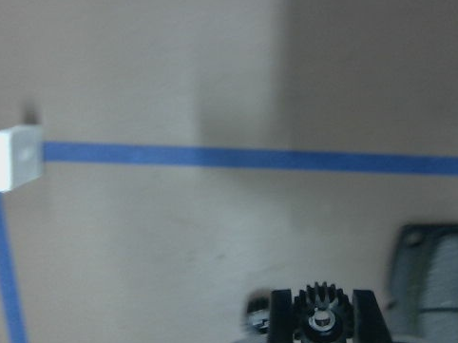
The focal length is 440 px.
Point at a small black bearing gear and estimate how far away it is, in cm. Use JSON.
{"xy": [321, 307], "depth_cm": 14.5}
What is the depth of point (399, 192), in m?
0.221
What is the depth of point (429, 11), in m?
0.197
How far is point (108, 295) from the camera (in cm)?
23.3
